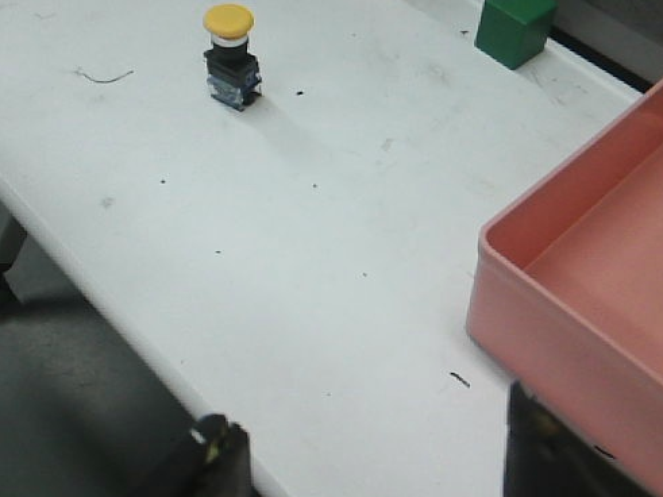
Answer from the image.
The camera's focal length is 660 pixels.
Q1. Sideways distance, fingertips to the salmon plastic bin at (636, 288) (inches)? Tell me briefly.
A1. Approximately 7.7 inches right.

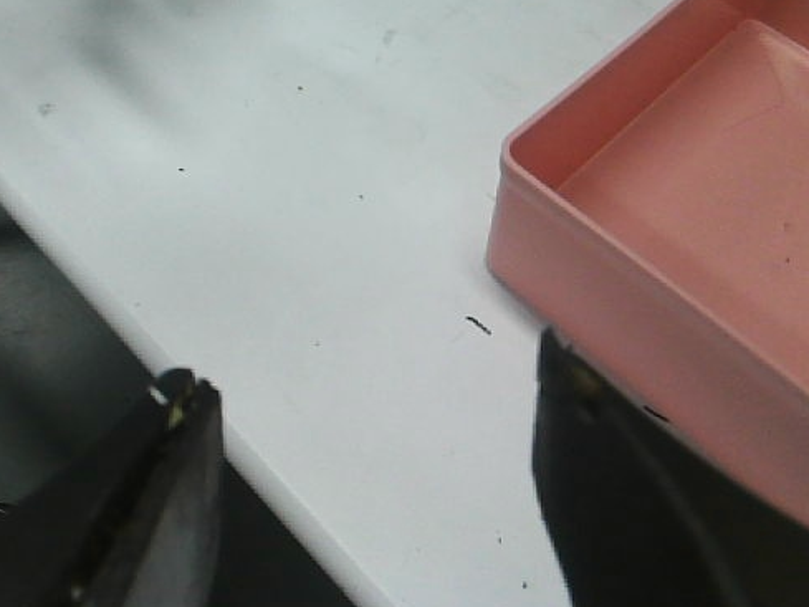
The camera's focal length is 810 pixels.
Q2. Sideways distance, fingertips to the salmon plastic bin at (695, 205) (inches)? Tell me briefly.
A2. Approximately 7.8 inches right.

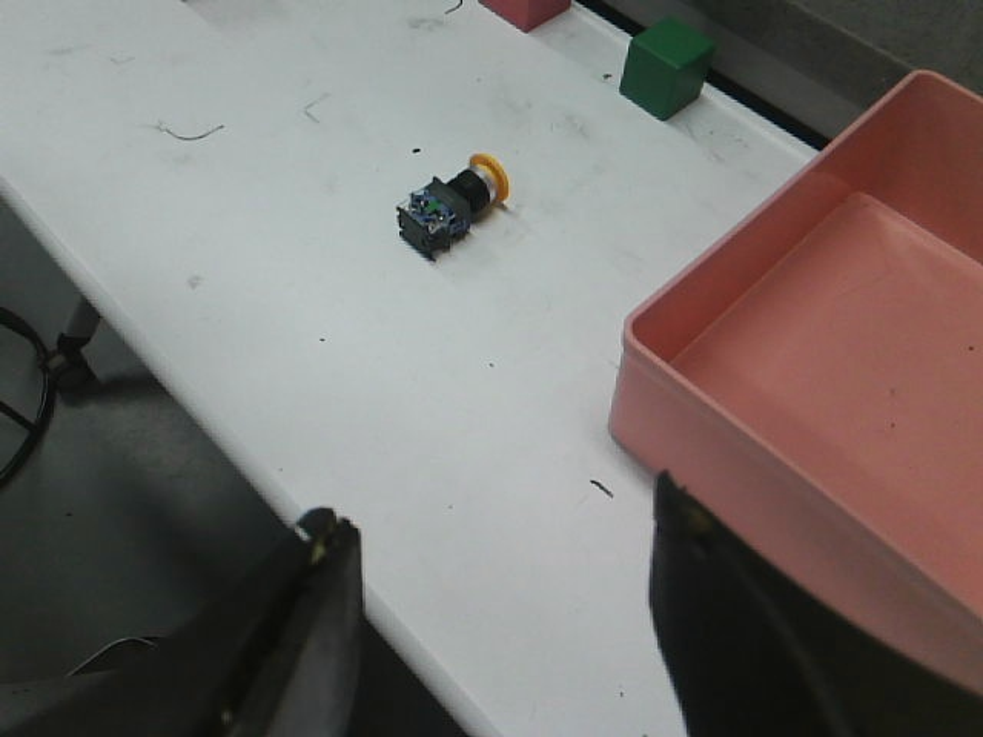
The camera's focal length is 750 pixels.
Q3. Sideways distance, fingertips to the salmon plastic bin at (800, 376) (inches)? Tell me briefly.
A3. Approximately 7.6 inches right.

